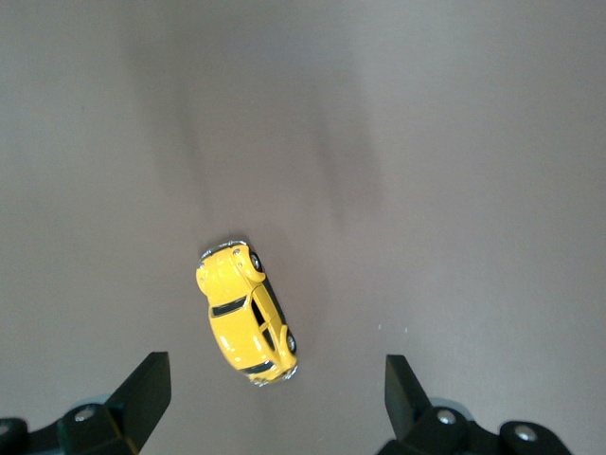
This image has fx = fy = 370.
Ignoring left-right and up-down, how far ahead of the fingers along the approach axis is the yellow beetle car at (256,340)?
A. 8.9 centimetres
B. 3.6 centimetres
C. 5.6 centimetres
-> A.
How far must I translate sideways so my jaws align with the yellow beetle car?
A. left by 2.3 centimetres
B. right by 2.3 centimetres
-> A.
